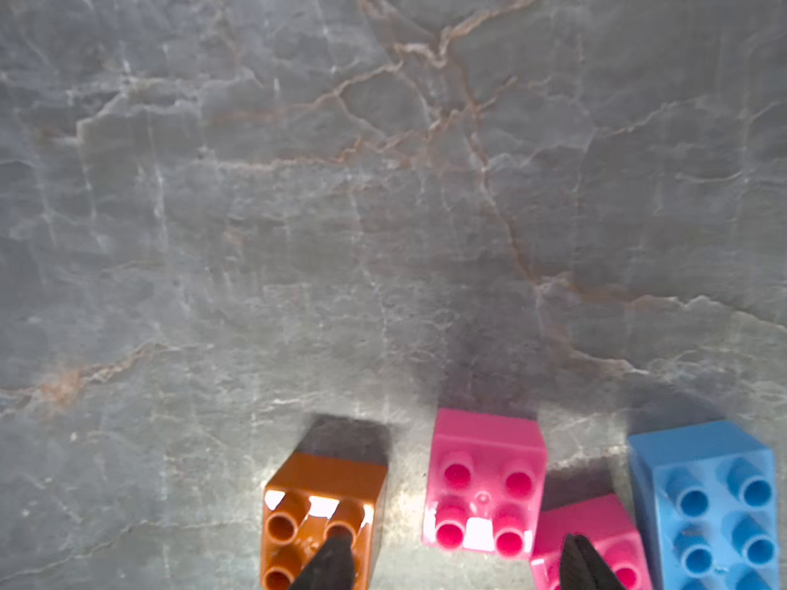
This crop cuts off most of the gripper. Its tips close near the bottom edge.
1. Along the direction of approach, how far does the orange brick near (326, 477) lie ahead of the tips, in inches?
approx. 1.1 inches
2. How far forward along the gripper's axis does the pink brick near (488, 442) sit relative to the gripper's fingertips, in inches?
approx. 0.9 inches
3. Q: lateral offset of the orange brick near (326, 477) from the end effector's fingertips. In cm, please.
left 3.8 centimeters
